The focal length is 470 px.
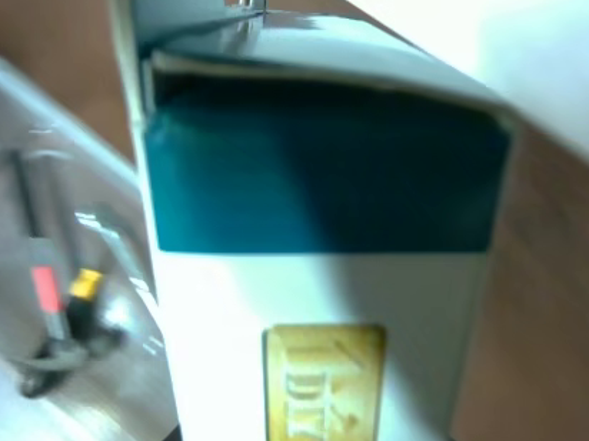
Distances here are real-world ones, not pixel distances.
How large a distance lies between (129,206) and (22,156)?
0.356ft

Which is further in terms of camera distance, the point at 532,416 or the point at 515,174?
the point at 515,174

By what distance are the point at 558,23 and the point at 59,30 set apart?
17.02 inches

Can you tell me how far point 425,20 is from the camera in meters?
0.41

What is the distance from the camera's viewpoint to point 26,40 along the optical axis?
43.5 cm

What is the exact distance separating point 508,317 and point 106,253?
0.34 m

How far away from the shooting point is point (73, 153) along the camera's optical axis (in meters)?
0.41

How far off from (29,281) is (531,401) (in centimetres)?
41.2

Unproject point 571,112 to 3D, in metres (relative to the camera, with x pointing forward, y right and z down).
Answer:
(0.379, 0.230, -0.091)

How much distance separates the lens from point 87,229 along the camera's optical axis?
0.39m

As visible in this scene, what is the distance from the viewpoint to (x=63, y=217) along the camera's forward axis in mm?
393

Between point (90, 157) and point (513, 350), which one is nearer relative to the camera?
point (513, 350)

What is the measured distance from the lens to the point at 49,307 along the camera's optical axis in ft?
1.23

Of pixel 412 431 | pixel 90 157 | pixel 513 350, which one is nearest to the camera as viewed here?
pixel 412 431

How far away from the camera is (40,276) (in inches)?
14.96

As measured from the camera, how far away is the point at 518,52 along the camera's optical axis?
0.37m

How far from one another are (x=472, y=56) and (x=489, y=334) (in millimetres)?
239

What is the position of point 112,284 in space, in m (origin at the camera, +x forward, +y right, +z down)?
(0.380, -0.148, 0.052)

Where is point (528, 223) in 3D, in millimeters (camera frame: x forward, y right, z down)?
(401, 204, 2)

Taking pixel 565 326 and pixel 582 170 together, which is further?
pixel 582 170

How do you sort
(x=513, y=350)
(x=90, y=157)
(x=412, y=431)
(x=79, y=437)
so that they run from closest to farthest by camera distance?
(x=412, y=431) → (x=79, y=437) → (x=513, y=350) → (x=90, y=157)

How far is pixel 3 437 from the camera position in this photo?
0.35 metres

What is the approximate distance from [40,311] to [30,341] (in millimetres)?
24
